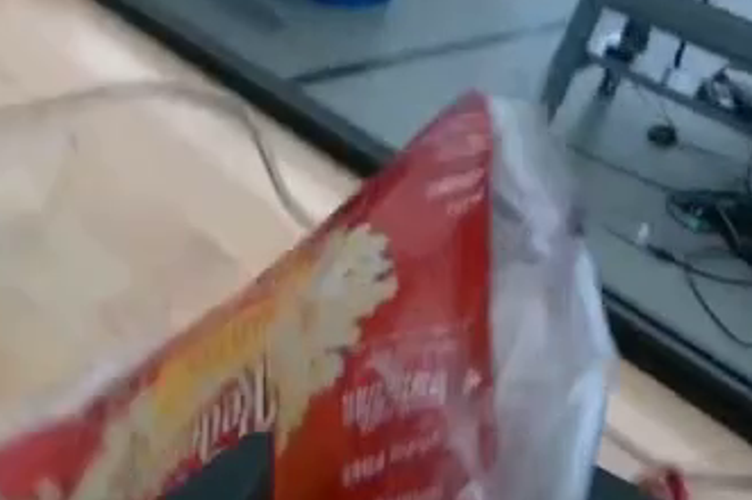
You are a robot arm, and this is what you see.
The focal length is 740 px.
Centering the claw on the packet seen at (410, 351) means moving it 0.2 cm to the right and 2.1 cm up.
